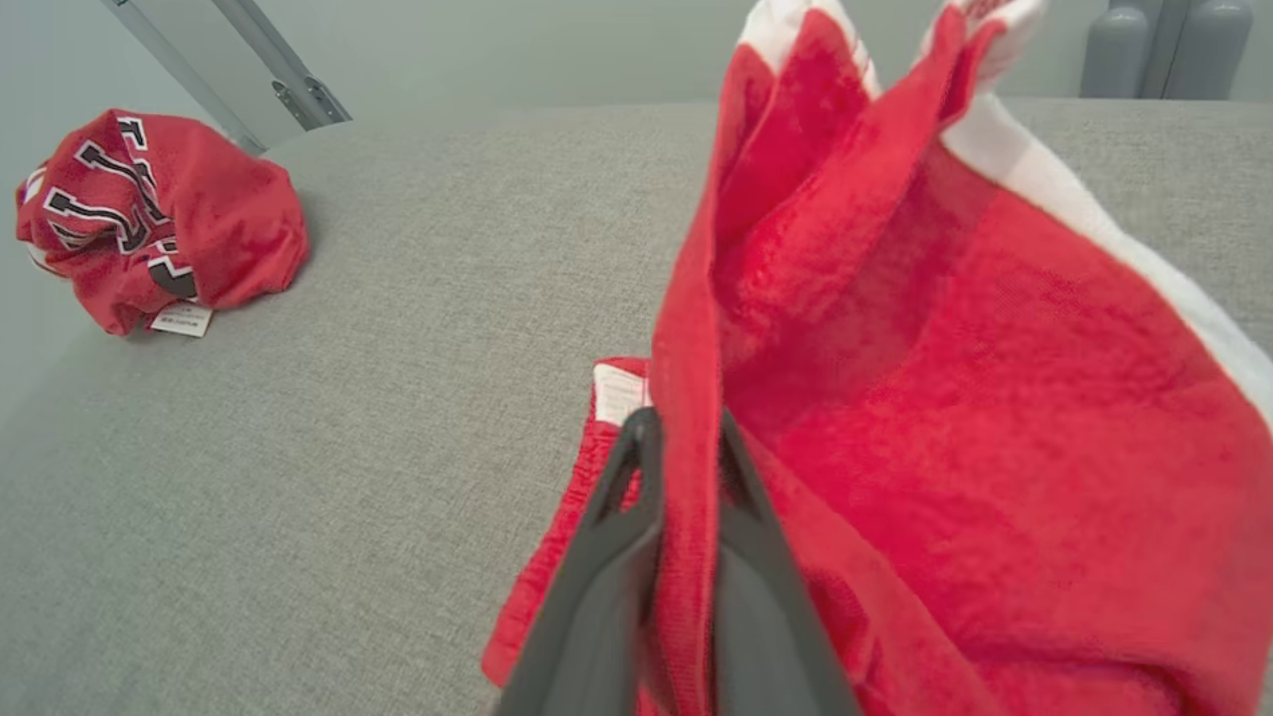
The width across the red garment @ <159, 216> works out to 14 cm.
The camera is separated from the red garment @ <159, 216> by 36 cm.
